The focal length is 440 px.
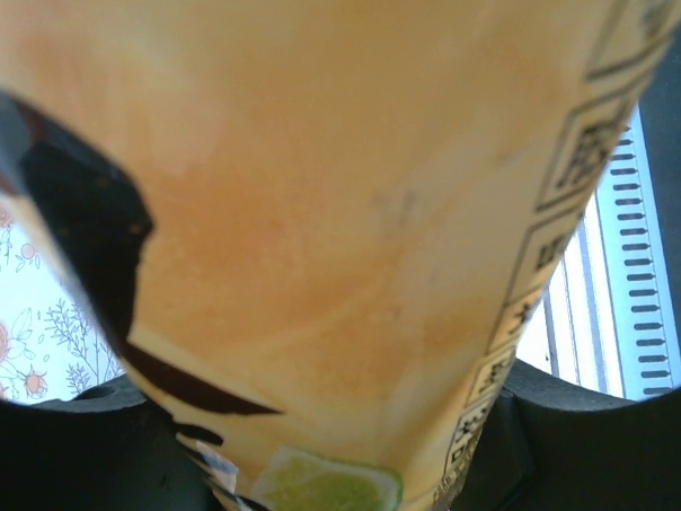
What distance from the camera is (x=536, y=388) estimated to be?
3.04 inches

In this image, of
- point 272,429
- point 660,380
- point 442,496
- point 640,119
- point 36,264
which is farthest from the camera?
point 36,264

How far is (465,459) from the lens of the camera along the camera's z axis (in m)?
0.08

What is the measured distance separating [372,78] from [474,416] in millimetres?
54

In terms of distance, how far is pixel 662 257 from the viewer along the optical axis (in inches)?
12.23

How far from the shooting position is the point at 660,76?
328 millimetres

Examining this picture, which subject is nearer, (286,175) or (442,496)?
(286,175)

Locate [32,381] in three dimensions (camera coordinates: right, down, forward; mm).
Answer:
(-237, 97, 334)

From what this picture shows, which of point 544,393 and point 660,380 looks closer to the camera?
point 544,393

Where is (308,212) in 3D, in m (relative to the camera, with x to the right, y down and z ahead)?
(-0.003, -0.004, 0.044)

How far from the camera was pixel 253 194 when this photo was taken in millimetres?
43

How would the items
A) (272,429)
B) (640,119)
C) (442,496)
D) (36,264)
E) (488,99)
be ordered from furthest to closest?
(36,264) → (640,119) → (442,496) → (272,429) → (488,99)

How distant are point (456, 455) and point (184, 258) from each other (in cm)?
5.7

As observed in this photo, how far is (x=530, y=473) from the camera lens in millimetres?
67

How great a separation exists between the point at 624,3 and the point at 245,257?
42 mm

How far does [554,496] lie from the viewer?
0.06m

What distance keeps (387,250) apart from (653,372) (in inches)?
13.36

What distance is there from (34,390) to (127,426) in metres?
0.35

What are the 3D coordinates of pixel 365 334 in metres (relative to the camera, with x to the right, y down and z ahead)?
(0.003, 0.009, 0.052)

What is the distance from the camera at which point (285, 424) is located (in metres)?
0.06

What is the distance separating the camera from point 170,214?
0.04m

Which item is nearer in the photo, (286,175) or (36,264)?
(286,175)

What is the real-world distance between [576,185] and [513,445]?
4.5cm
